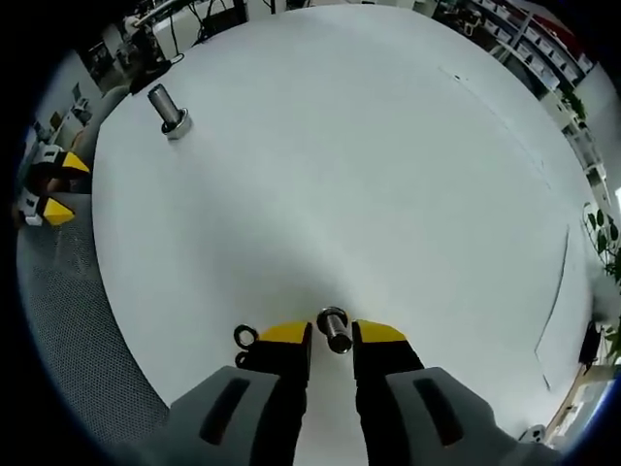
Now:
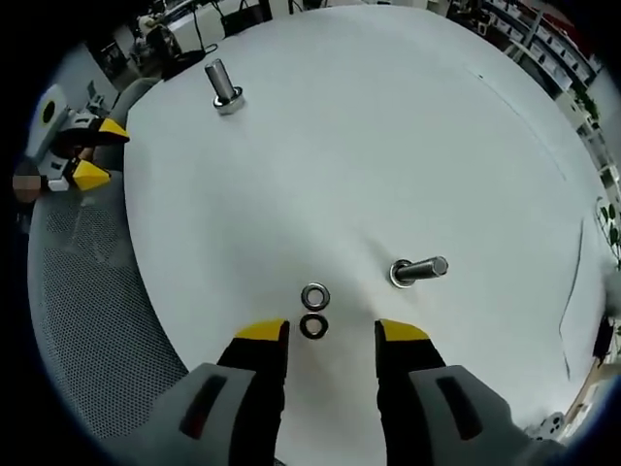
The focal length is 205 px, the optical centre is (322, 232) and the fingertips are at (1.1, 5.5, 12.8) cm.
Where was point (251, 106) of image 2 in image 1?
[200, 127]
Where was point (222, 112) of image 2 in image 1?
[170, 137]
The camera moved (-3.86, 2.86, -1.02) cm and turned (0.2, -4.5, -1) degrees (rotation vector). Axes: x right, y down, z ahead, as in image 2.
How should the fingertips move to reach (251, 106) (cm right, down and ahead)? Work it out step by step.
In image 1: (200, 127)
Lens distortion: too large to triangulate
Depth by eye: about 19.0 cm
Right of the camera: about -8.0 cm
Down from the camera: about -14.3 cm
Offset = (right, down, depth) - fingertips = (-8.0, -14.3, 19.0) - (1.1, 5.5, 12.8) = (-9.1, -19.8, 6.2) cm
Between the fingers? no
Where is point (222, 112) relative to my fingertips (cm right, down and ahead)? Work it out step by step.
In image 1: (170, 137)
Lens distortion: too large to triangulate
Depth by eye: about 18.3 cm
Right of the camera: about -11.4 cm
Down from the camera: about -13.6 cm
Offset = (right, down, depth) - fingertips = (-11.4, -13.6, 18.3) - (1.1, 5.5, 12.8) = (-12.5, -19.1, 5.5) cm
Between the fingers? no
